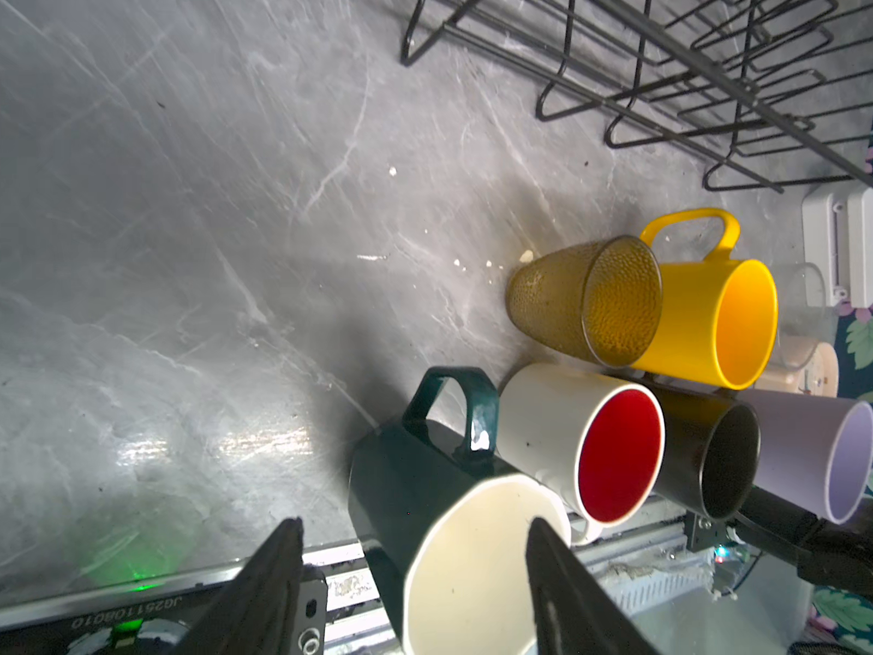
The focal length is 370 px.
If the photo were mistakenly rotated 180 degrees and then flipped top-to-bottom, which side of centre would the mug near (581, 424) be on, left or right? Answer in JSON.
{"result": "left"}
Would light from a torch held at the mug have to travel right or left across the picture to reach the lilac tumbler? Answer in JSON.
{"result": "right"}
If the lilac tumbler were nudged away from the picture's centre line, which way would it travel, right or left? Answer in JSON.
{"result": "right"}
